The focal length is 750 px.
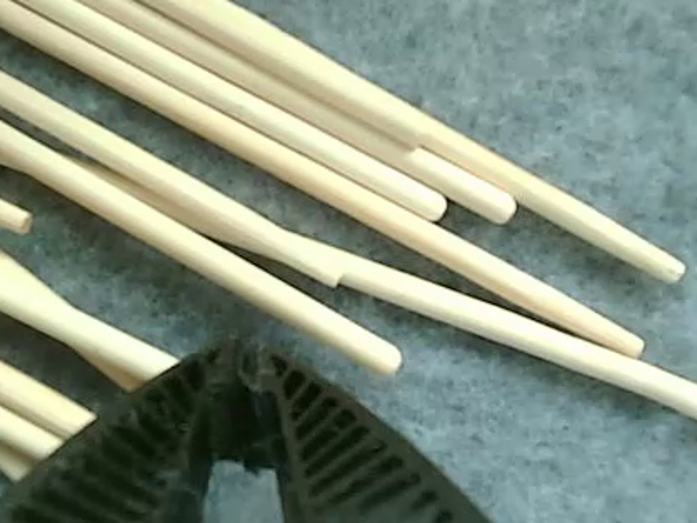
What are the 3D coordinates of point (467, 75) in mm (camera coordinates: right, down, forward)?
(23, -36, 145)

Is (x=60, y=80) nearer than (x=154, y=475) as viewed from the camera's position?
No

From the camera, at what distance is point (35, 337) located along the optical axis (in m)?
0.134

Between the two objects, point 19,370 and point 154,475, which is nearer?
point 154,475

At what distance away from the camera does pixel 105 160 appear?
0.427 feet

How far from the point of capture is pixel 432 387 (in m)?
0.139

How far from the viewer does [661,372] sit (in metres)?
0.138

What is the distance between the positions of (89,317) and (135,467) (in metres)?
0.047

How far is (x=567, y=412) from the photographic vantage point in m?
0.140

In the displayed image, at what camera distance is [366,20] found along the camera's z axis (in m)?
0.144

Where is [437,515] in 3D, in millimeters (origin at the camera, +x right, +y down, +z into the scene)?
(10, 28, 86)

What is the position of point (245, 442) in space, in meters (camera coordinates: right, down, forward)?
(-0.015, 0.026, 0.110)

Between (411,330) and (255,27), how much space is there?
63mm

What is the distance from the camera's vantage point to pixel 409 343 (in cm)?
13.9

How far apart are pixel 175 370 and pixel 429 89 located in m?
0.072

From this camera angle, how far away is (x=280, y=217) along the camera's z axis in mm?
139

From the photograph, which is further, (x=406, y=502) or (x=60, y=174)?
(x=60, y=174)

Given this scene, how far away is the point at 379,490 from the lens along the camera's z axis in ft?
0.291

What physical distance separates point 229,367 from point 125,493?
0.026 meters

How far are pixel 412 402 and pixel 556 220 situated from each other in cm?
4.2

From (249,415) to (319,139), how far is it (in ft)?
0.172
